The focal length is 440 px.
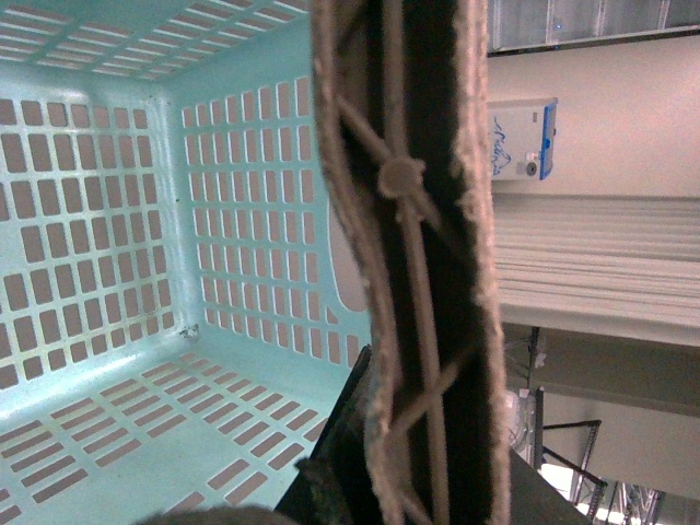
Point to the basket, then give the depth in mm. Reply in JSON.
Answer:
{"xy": [111, 219], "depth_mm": 306}

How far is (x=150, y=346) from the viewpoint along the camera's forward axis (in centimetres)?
34.4

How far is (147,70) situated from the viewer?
28.5 cm

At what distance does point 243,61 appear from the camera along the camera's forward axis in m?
0.267

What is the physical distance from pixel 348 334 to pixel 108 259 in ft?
0.588

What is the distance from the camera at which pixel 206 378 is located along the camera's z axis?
0.326 m

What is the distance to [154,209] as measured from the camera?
32.9 cm

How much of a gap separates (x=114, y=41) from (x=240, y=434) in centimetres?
24.2

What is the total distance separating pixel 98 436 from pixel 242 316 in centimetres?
12.1

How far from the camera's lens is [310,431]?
276 millimetres

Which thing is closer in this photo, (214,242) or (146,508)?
(146,508)

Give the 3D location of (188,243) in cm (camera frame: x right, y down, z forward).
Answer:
(-12.8, -2.0, 34.7)

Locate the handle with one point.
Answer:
(401,178)

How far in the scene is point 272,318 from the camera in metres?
0.320

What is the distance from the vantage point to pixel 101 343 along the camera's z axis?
0.314 meters

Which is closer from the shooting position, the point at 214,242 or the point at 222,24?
the point at 222,24

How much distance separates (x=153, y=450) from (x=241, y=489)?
65mm

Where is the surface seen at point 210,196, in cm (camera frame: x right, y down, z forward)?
(-10.3, -5.4, 32.4)
